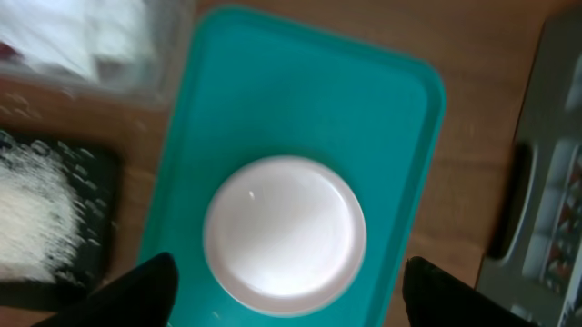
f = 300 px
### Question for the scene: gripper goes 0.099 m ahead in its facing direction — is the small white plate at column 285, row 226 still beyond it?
yes

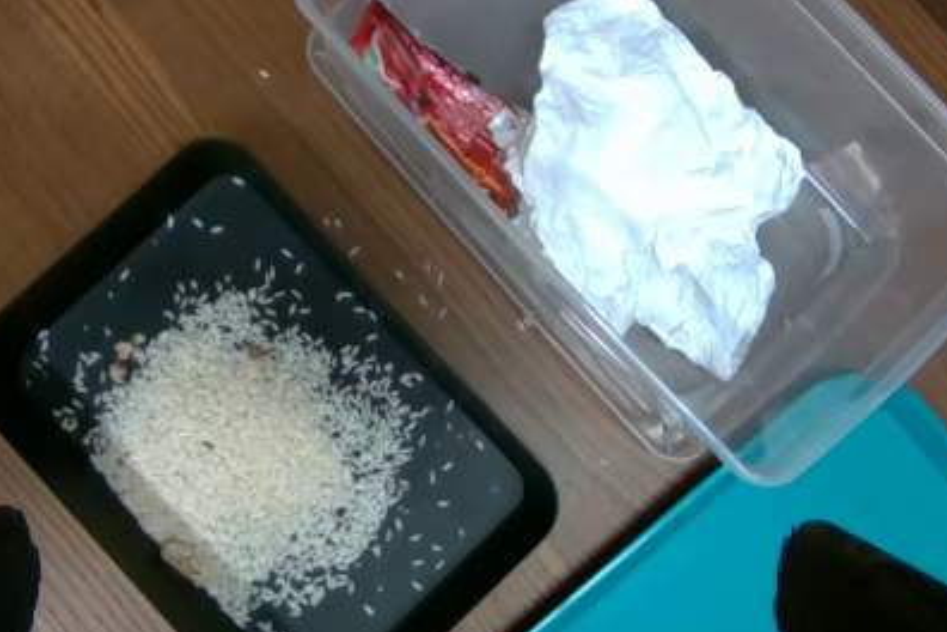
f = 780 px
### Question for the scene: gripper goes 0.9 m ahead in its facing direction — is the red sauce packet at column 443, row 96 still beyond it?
no

